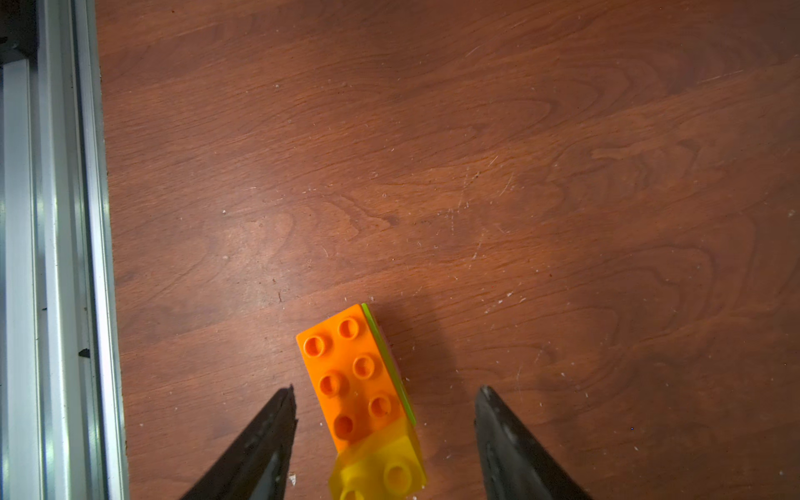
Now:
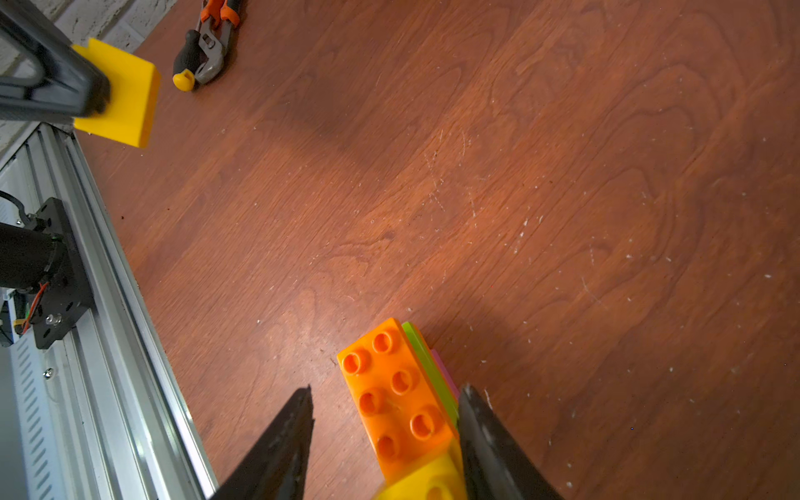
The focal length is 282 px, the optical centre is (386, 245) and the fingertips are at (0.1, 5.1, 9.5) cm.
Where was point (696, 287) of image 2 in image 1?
[588, 425]
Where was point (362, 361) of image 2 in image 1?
[325, 345]
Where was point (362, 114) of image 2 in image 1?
[435, 76]
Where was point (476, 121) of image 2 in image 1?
[529, 172]
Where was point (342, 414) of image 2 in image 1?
[265, 346]
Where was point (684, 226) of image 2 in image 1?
[614, 379]
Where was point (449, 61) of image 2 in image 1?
[546, 91]
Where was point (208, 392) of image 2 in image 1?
[140, 245]
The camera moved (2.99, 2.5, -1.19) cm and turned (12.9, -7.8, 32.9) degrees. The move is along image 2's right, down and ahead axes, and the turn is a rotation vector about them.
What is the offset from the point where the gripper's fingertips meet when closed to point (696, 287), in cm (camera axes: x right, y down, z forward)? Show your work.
Same point in image 1: (588, 425)
Lens distortion: small, but non-square pixels can throw off triangulation
Estimated depth ≈ 14.3 cm
Right of the camera ≈ 15.9 cm
Down from the camera ≈ 2.0 cm
From the fingertips = (right, down, depth) - fingertips = (15.9, 2.0, 14.3) - (0.1, 5.1, 9.5) = (15.8, -3.1, 4.8) cm
Between the fingers? no
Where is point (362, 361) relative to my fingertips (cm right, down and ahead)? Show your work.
Same point in image 1: (325, 345)
Lens distortion: small
With the camera's turn undone = (325, 345) rotated by (-12.9, 7.8, -32.9) degrees = (448, 429)
Parallax in x = 448 - 362 = 86 px
Pixels from centre = 448 - 386 = 62 px
Depth = (focal length * move right - pixels from centre * move ahead) / parallax = (282 * 2.99 - 62 * (-1.19)) / 86 = (843.18 - (-73.78)) / 86 = 916.96 / 86 = 10.7 cm
Right of the camera ≈ -0.9 cm
Down from the camera ≈ 4.1 cm
From the fingertips = (right, down, depth) - fingertips = (-0.9, 4.1, 10.7) - (0.1, 5.1, 9.5) = (-1.0, -1.0, 1.2) cm
Between the fingers? maybe
